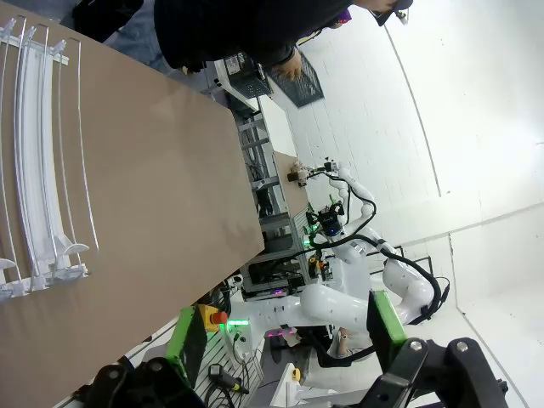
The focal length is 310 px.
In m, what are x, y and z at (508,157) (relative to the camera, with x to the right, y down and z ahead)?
(2.915, -0.633, 2.982)

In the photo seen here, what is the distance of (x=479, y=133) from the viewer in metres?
3.073

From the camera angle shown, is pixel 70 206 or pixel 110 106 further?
pixel 110 106

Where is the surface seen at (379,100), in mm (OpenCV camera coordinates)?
(1288, -1301, 3408)

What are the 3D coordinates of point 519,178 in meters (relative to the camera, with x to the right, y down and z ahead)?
(3.086, -0.375, 2.960)

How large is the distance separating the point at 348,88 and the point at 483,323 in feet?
10.554

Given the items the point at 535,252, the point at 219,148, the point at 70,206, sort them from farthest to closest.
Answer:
the point at 535,252, the point at 219,148, the point at 70,206

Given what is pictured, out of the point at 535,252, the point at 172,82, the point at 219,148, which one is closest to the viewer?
the point at 172,82

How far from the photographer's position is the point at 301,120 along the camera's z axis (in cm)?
370.2

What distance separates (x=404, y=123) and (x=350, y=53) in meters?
1.088

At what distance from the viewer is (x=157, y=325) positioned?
534 mm

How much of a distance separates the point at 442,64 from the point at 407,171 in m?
1.449

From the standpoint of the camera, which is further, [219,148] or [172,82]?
[219,148]

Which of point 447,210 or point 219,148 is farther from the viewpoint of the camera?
point 447,210

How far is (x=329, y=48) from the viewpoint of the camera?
11.410 ft

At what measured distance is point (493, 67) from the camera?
2.881 meters

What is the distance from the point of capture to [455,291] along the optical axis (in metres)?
3.366

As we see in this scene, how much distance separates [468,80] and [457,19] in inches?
34.19

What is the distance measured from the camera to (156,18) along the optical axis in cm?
75.9

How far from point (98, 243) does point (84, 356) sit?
0.182 m

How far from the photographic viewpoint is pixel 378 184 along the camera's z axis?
3530 millimetres

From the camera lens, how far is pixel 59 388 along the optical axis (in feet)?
0.948

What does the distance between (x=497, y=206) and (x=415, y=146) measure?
4.334 feet
